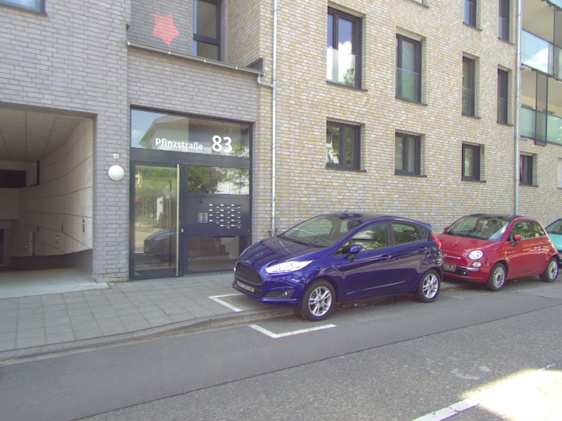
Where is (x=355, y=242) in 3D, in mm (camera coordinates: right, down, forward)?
(1104, 467, 5866)

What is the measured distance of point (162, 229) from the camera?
9.67 m

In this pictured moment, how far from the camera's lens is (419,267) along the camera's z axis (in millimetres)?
6773

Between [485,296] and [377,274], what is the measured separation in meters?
2.51

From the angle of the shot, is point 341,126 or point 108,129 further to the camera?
point 341,126

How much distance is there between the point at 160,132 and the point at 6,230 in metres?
16.8

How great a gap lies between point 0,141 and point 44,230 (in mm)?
3827

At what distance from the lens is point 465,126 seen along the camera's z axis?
13525mm

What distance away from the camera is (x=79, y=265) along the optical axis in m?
9.02

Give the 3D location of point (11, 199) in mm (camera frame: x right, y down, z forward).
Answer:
(-13630, -548, 18576)

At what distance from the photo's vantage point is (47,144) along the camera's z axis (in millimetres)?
13062

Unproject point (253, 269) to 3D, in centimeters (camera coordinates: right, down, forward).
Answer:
(-42, 83, 567)

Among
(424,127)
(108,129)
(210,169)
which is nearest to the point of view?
(108,129)

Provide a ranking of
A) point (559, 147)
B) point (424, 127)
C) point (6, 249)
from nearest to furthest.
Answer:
point (424, 127) < point (559, 147) < point (6, 249)

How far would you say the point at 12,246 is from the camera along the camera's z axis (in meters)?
19.4

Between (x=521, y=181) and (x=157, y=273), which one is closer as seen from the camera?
(x=157, y=273)

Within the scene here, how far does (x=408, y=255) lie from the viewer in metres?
6.62

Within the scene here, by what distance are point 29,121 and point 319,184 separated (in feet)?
24.8

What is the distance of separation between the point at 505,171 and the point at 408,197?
573cm

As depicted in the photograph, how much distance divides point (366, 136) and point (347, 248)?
5796 millimetres

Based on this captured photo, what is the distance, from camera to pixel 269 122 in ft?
29.5

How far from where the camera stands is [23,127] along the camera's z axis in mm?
10069

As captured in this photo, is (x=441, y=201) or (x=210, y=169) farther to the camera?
(x=441, y=201)
